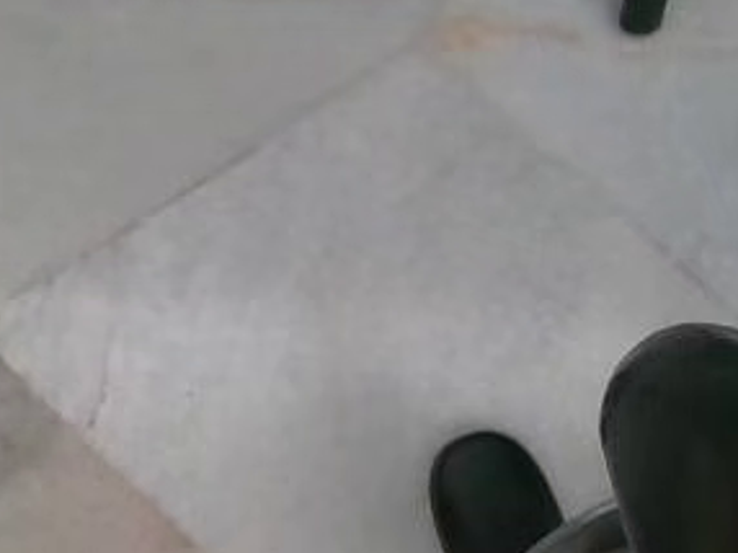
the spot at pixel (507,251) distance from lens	0.63 meters
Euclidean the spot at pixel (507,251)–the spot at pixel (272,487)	0.20 meters
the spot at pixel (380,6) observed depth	0.64 meters
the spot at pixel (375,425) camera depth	0.62 meters
